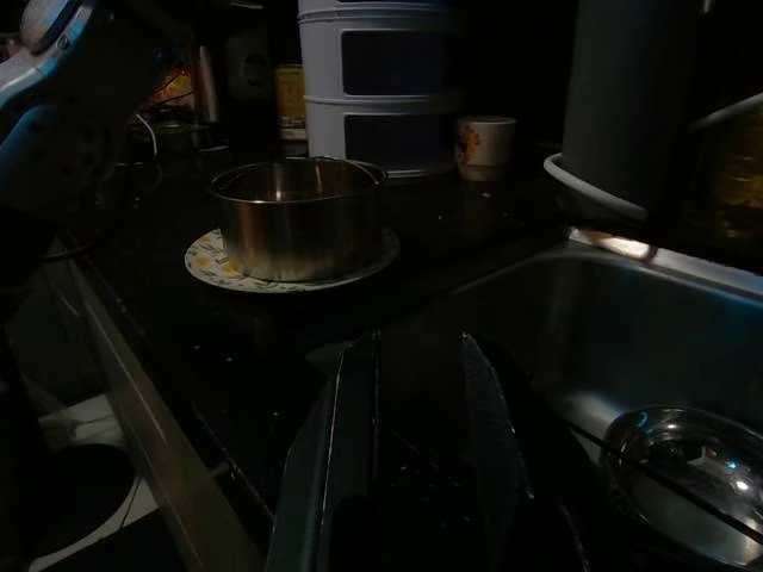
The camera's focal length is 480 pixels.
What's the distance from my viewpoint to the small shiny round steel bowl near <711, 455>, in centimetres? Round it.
44
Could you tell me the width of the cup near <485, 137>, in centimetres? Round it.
8
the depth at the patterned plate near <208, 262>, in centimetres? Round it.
43
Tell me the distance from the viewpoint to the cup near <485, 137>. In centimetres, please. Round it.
67
